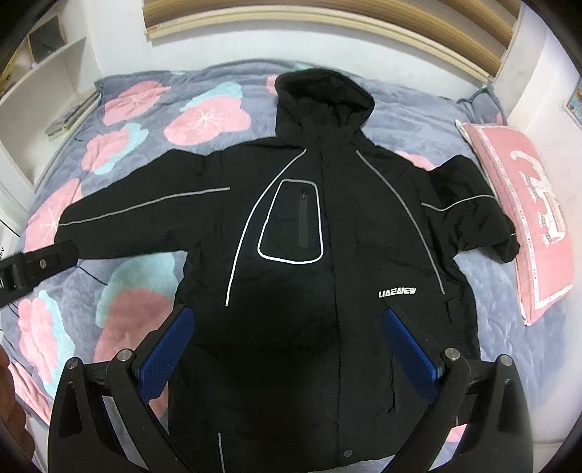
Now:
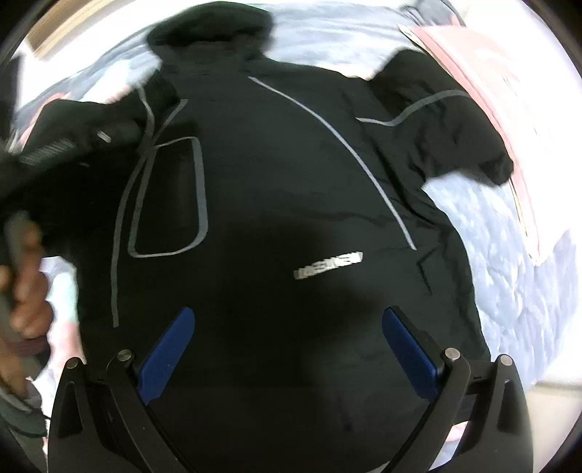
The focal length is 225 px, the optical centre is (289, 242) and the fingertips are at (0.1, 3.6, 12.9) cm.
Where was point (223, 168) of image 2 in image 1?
[332, 213]
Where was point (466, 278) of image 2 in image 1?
[473, 318]
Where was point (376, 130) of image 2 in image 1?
[431, 213]
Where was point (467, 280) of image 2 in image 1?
[473, 319]
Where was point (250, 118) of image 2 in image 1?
[355, 184]
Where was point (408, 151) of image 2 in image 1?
[449, 231]
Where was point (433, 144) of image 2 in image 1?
[465, 228]
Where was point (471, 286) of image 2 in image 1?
[476, 326]
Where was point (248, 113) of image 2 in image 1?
[354, 179]
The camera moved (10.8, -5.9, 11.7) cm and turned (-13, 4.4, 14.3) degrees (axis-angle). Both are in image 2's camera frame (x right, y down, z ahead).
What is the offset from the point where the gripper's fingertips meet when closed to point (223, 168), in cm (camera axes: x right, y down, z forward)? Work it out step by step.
Match in image 1: (332, 213)
Lens distortion: too large to triangulate
Depth by eye ≈ 25.5 cm
Right of the camera ≈ -8.1 cm
Down from the camera ≈ -9.0 cm
From the fingertips = (right, down, depth) - fingertips = (-8.1, -9.0, 25.5) - (0.1, 3.6, 12.9) = (-8.2, -12.6, 12.6) cm
Between the fingers? no
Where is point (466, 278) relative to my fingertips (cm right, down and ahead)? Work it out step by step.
Match in image 1: (473, 318)
Lens distortion: too large to triangulate
Depth by eye ≈ 21.6 cm
Right of the camera ≈ 22.3 cm
Down from the camera ≈ 4.6 cm
From the fingertips = (right, down, depth) - fingertips = (22.3, 4.6, 21.6) - (0.1, 3.6, 12.9) = (22.2, 1.0, 8.7) cm
Between the fingers? no
